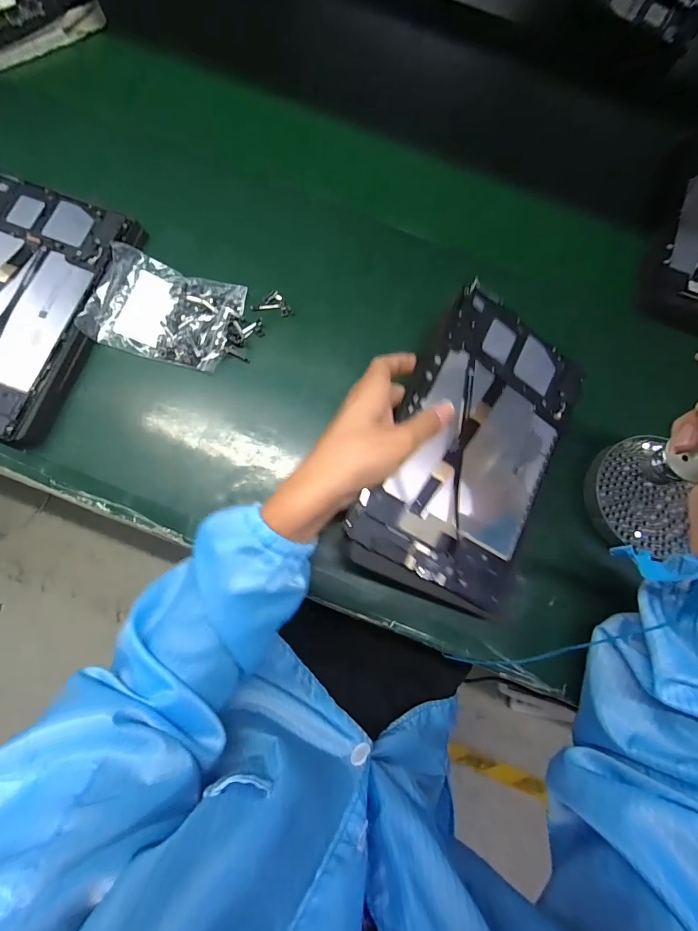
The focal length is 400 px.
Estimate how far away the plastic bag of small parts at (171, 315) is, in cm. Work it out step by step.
Endpoints: (91, 293), (227, 342)
True size: about 14.1 cm
Apparent size = sqrt((227 - 91)^2 + (342 - 293)^2) = 145 px
Distance = focal length * true size / apparent size = 400 * 14.1 / 145 = 38.9 cm
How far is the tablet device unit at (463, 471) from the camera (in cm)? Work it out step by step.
Endpoints: (511, 309), (385, 583)
True size: about 25.5 cm
Apparent size = sqrt((511 - 385)^2 + (583 - 309)^2) = 302 px
Distance = focal length * true size / apparent size = 400 * 25.5 / 302 = 33.8 cm
